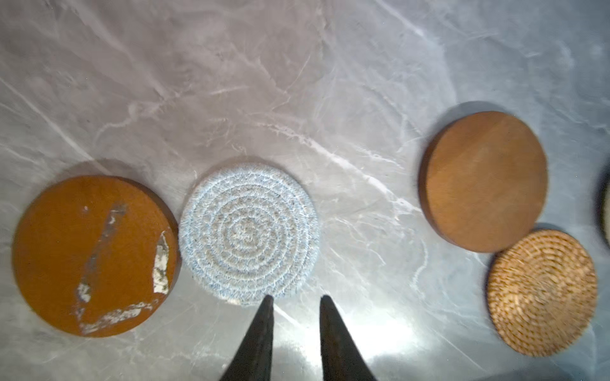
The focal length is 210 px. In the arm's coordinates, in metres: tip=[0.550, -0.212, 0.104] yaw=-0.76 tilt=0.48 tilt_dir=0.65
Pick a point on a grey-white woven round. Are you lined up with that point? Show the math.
Grey-white woven round: at (249, 232)
Spot straight below the gripper: (287, 256)
Gap right in the image ≈ -0.030 m
Gap up in the image ≈ 0.018 m
Image right, in the arm's axes = (cos(yaw), sin(yaw)) = (cos(-0.76), sin(-0.76)) = (0.725, -0.689)
Image up, in the arm's axes = (-sin(yaw), cos(yaw)) = (0.689, 0.725)
Move = gap right * image right + gap up * image up = -0.030 * (0.725, -0.689) + 0.018 * (0.689, 0.725) = (-0.009, 0.034) m
New position = tip + move = (0.550, -0.212) + (-0.009, 0.034) = (0.541, -0.178) m
Distance to move = sqrt((-0.009)^2 + 0.034^2) = 0.035 m
Lined up (within 0.02 m)? 0.035 >= 0.02, so no
